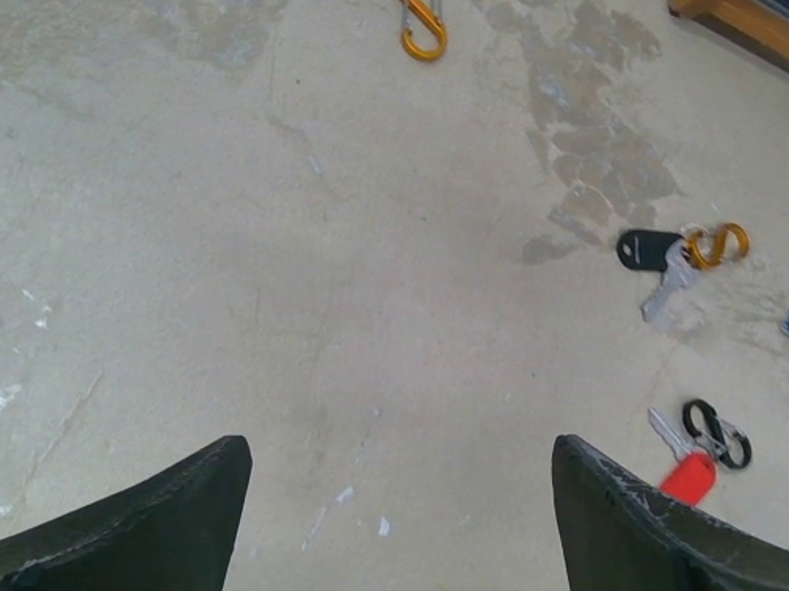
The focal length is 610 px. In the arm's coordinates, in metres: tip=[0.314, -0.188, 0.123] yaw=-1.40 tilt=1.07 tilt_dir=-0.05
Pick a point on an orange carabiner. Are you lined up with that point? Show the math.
Orange carabiner: at (430, 13)
Where the gripper would land, going straight down: (308, 455)
Error right in the image ≈ 0.046 m
Error up in the image ≈ 0.210 m
Image right, in the arm's axes = (cos(yaw), sin(yaw)) = (cos(-1.40), sin(-1.40)) = (0.170, -0.985)
Image up, in the arm's axes = (-sin(yaw), cos(yaw)) = (0.985, 0.170)
Move = error right × image right + error up × image up = 0.046 × (0.170, -0.985) + 0.210 × (0.985, 0.170) = (0.215, -0.010) m
New position = tip + move = (0.314, -0.188) + (0.215, -0.010) = (0.529, -0.198) m
Distance to move = √(0.215² + (-0.010)²) = 0.215 m
Lined up (within 0.02 m)? 0.215 ≥ 0.02, so no
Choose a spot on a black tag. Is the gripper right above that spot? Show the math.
Black tag: at (642, 248)
Where the gripper would land, going straight down: (308, 455)
Error right in the image ≈ 0.171 m
Error up in the image ≈ 0.110 m
Image right, in the arm's axes = (cos(yaw), sin(yaw)) = (cos(-1.40), sin(-1.40)) = (0.170, -0.985)
Image up, in the arm's axes = (-sin(yaw), cos(yaw)) = (0.985, 0.170)
Move = error right × image right + error up × image up = 0.171 × (0.170, -0.985) + 0.110 × (0.985, 0.170) = (0.137, -0.150) m
New position = tip + move = (0.314, -0.188) + (0.137, -0.150) = (0.451, -0.338) m
Distance to move = √(0.137² + (-0.150)²) = 0.203 m
Lined up (within 0.02 m)? 0.203 ≥ 0.02, so no
